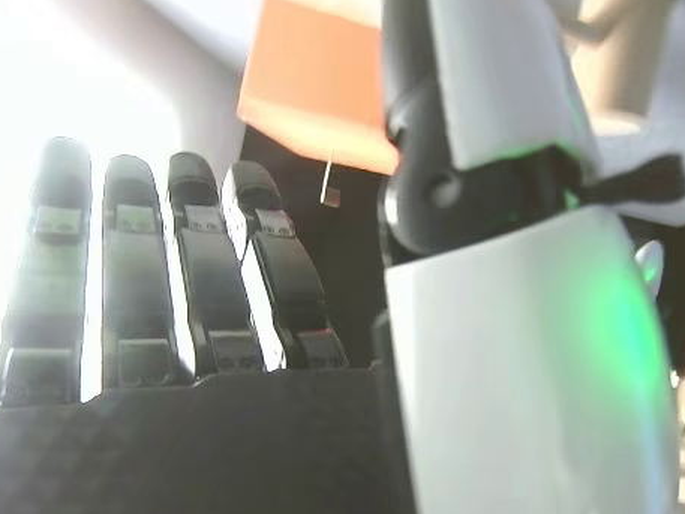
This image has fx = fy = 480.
Identify whichever of the spot at pixel (586, 59) and the spot at pixel (357, 101) lies farther from the camera. -> the spot at pixel (357, 101)
Identify whichever of the spot at pixel (648, 69) and the spot at pixel (372, 60) lies farther from the camera. -> the spot at pixel (372, 60)
Identify whichever of the spot at pixel (364, 15) and the spot at pixel (678, 126) lies farther from the camera. -> the spot at pixel (678, 126)
In this picture, how far from the camera is the spot at pixel (273, 24)? -> 28.1 centimeters
If you stretched a string from the spot at pixel (372, 60) straight to the spot at pixel (648, 69), how long would it be? -> 13.2 centimeters
How long would a straight line from the spot at pixel (678, 126) to the spot at pixel (586, 59) be? -> 20.4 centimeters
